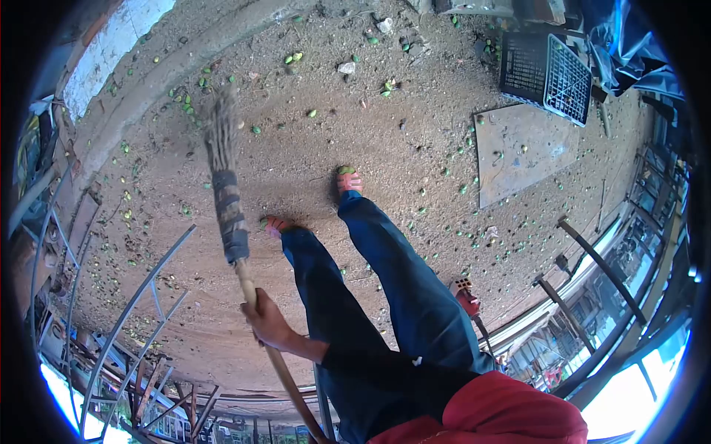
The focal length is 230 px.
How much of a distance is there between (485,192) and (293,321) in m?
1.450

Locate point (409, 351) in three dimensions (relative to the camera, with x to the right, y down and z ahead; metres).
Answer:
(0.116, 0.288, 0.445)

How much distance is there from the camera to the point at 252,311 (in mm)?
361

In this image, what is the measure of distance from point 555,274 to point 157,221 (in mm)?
4047

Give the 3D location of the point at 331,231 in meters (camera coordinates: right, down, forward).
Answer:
(-0.122, 0.037, 1.043)

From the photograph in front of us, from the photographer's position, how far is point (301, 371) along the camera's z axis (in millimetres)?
2015

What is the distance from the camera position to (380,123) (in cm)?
80.9

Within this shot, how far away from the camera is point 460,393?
20.5 centimetres

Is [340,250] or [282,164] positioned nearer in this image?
[282,164]

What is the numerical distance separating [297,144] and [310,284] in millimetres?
510

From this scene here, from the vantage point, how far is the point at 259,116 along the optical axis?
70.0 centimetres

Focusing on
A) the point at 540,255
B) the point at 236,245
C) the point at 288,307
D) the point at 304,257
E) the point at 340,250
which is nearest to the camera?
the point at 236,245

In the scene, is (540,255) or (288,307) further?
(540,255)

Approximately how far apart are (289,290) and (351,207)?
2.228 ft

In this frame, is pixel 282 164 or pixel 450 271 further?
pixel 450 271

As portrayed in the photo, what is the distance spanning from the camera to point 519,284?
1.874 m

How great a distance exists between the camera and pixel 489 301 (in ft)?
6.104

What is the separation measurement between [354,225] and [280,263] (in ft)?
1.778

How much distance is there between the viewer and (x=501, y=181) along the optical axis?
1044 mm

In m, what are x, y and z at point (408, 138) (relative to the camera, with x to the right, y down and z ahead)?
(0.205, -0.346, 0.864)

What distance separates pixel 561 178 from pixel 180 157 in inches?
90.14

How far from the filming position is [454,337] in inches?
16.08

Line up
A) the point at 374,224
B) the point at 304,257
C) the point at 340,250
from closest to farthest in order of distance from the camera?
the point at 374,224 < the point at 304,257 < the point at 340,250
